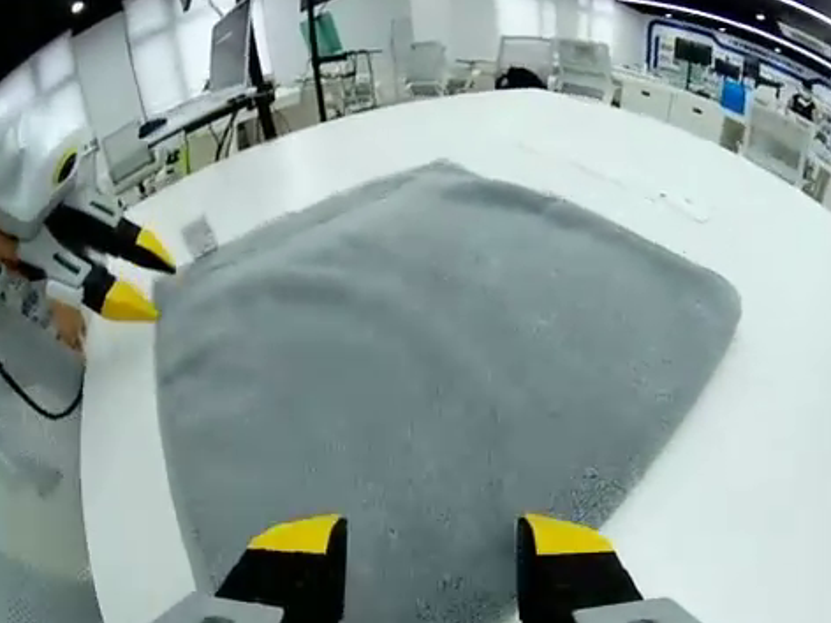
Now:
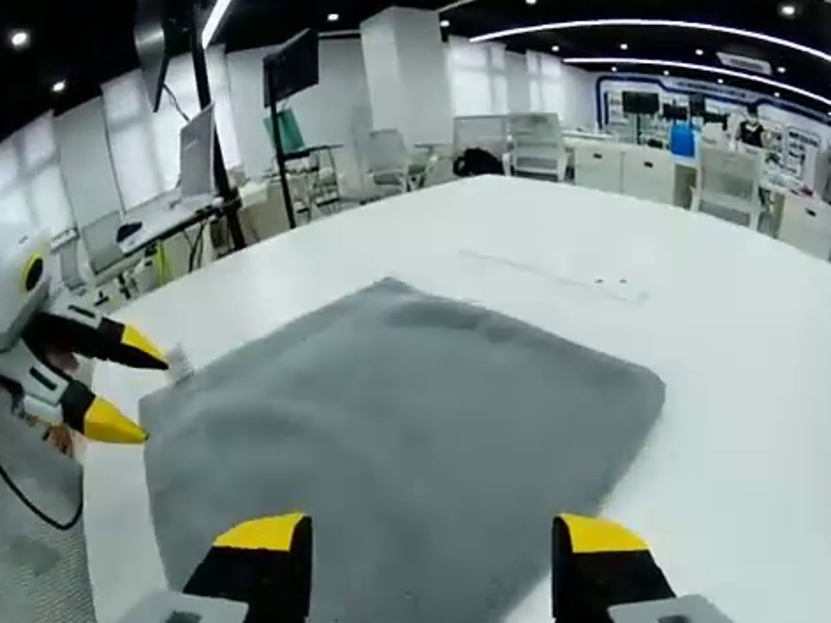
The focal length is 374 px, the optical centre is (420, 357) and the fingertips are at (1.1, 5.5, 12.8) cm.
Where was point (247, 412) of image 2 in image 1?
[279, 282]
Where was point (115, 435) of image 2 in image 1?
[131, 313]
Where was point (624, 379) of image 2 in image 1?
[701, 283]
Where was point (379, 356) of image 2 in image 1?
[435, 228]
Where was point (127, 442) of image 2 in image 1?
[141, 320]
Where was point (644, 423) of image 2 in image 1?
[723, 332]
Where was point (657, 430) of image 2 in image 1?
[735, 345]
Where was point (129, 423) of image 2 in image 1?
[144, 302]
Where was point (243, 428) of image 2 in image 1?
[274, 298]
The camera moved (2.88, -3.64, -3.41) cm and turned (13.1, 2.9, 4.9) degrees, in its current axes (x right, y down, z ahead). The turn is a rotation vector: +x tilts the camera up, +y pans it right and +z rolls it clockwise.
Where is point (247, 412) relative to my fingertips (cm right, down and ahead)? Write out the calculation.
Match in image 1: (279, 282)
Lens distortion: too large to triangulate
Depth by eye ≈ 30.6 cm
Right of the camera ≈ -15.5 cm
Down from the camera ≈ 4.9 cm
Offset = (right, down, depth) - fingertips = (-15.5, 4.9, 30.6) - (1.1, 5.5, 12.8) = (-16.6, -0.6, 17.8) cm
If I closed now, would that point be between the fingertips? no
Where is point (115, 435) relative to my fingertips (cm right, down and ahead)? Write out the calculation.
Match in image 1: (131, 313)
Lens distortion: too large to triangulate
Depth by eye ≈ 19.2 cm
Right of the camera ≈ -21.4 cm
Down from the camera ≈ 5.5 cm
Offset = (right, down, depth) - fingertips = (-21.4, 5.5, 19.2) - (1.1, 5.5, 12.8) = (-22.5, 0.0, 6.4) cm
If I closed now, would that point be between the fingertips? no
